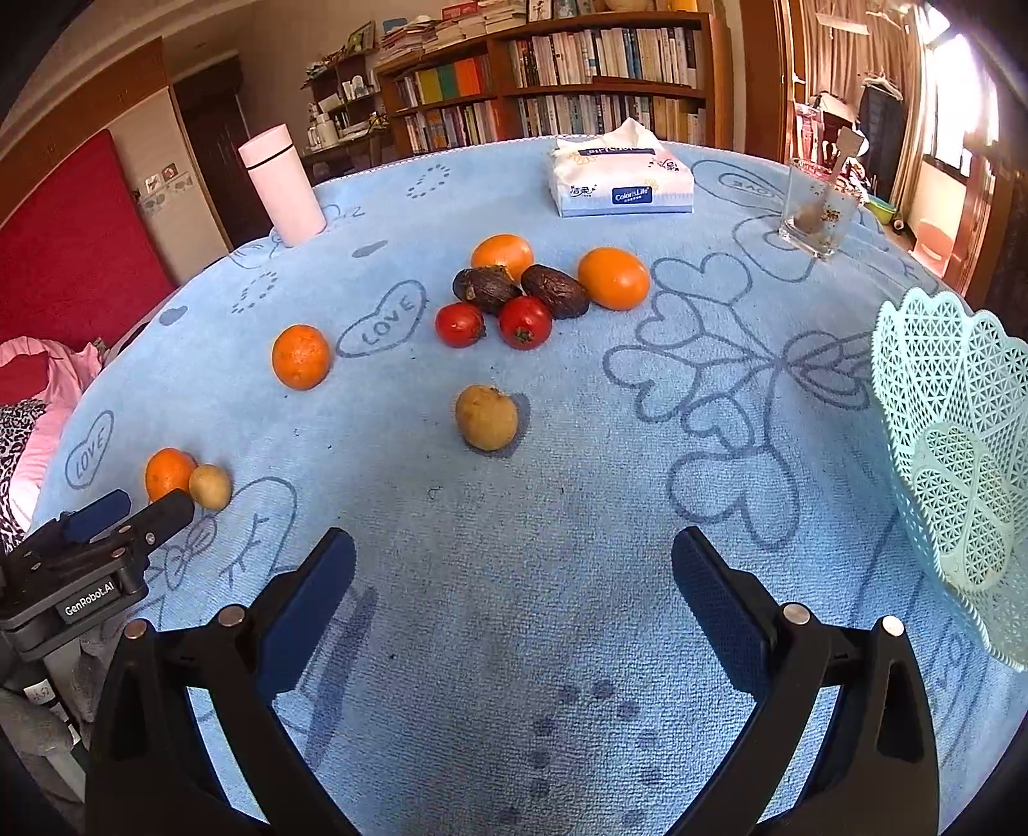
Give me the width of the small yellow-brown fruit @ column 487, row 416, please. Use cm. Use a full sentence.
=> The small yellow-brown fruit @ column 487, row 416 measures 2.7 centimeters across.
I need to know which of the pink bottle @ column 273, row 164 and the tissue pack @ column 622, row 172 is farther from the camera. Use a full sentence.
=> Of the pink bottle @ column 273, row 164 and the tissue pack @ column 622, row 172, the more distant from the viewpoint is the pink bottle.
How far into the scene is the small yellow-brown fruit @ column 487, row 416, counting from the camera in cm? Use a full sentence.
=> Along the camera's viewing axis, the small yellow-brown fruit @ column 487, row 416 is 16.2 centimeters out.
